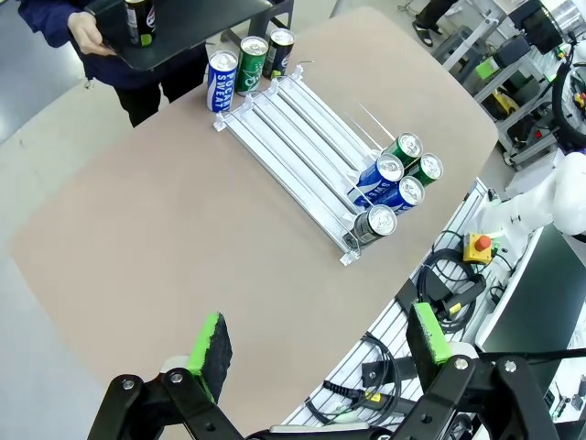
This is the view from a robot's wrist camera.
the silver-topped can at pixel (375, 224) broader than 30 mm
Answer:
Yes.
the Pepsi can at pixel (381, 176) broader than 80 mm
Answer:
No.
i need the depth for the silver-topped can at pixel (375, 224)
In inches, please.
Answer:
21 in.
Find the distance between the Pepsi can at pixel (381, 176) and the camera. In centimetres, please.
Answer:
53 cm.
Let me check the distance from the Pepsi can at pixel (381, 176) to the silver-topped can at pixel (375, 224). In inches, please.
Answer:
3 in.
